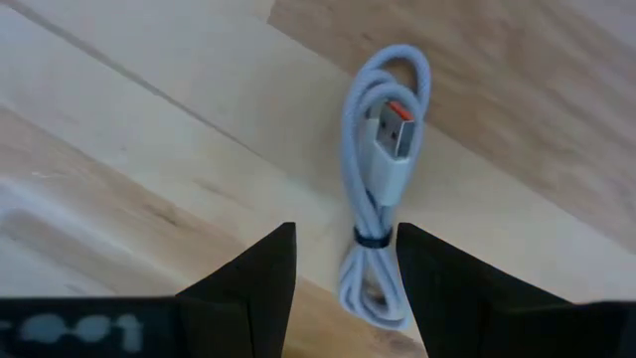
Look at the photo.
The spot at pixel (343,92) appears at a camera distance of 0.105 meters.
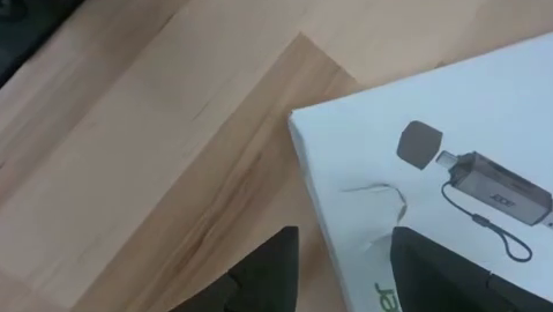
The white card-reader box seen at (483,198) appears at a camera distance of 0.113 meters.
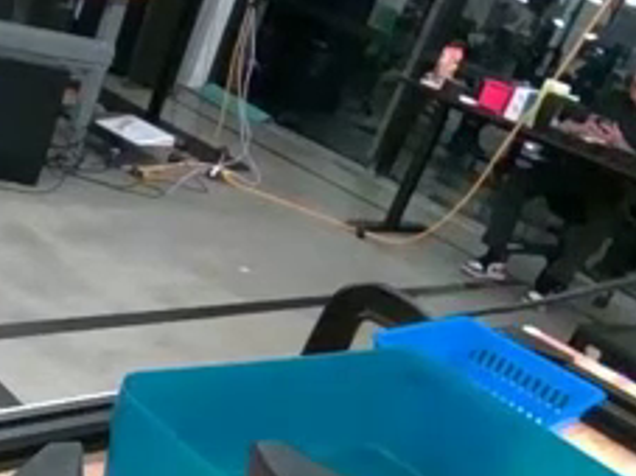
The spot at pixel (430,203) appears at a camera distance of 4.785 meters.
